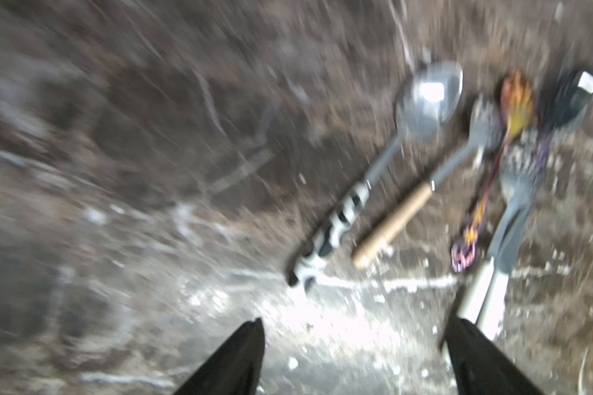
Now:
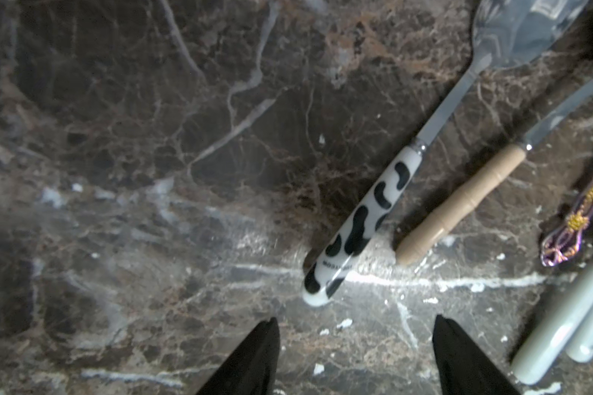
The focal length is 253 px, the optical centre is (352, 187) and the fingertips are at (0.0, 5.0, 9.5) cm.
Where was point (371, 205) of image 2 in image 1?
[336, 222]
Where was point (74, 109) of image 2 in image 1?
[131, 154]
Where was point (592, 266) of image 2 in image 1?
[482, 264]
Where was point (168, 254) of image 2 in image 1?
[180, 263]
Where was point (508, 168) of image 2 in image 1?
[422, 197]
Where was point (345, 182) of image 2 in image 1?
[318, 209]
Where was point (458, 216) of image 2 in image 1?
[393, 229]
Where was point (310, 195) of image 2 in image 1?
[293, 218]
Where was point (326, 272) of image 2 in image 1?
[304, 271]
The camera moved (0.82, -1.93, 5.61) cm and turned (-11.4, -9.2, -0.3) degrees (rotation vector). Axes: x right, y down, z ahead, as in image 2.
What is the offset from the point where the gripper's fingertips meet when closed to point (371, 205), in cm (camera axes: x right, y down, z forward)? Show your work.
In image 1: (336, 222)
Lens distortion: small
With the camera's turn undone = (336, 222) rotated by (11.4, 9.2, 0.3) degrees = (377, 171)
Parallax in y = 171 - 205 = -34 px
Pixels from centre = 171 - 187 = -16 px
Depth = (focal length * move down - pixels from centre * move ahead) / parallax = (253 * (-1.93) - (-16) * 5.61) / (-34) = (-488.29 - (-89.76)) / (-34) = -398.53 / (-34) = 11.7 cm
Right of the camera = (x - centre x) * depth / focal length = (371 - 352) * 11.7 / 253 = 0.9 cm
Down from the camera = (y - centre y) * depth / focal length = (205 - 187) * 11.7 / 253 = 0.8 cm
Offset = (right, down, depth) - fingertips = (0.9, 0.8, 11.7) - (0.0, 5.0, 9.5) = (0.9, -4.2, 2.2) cm
If I closed now, would that point be between the fingertips? no
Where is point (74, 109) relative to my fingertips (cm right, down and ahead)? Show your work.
In image 1: (131, 154)
Lens distortion: small
With the camera's turn undone = (131, 154) rotated by (11.4, 9.2, 0.3) degrees = (187, 107)
Parallax in x = 187 - 74 = 113 px
Pixels from centre = 187 - 352 = -165 px
Depth = (focal length * move right - pixels from centre * move ahead) / parallax = (253 * 0.82 - (-165) * 5.61) / 113 = (207.46 - (-925.65)) / 113 = 1133.11 / 113 = 10.0 cm
Right of the camera: about -11.0 cm
Down from the camera: about -2.9 cm
Offset = (right, down, depth) - fingertips = (-11.0, -2.9, 10.0) - (0.0, 5.0, 9.5) = (-11.0, -7.9, 0.5) cm
If I closed now, would that point be between the fingertips? no
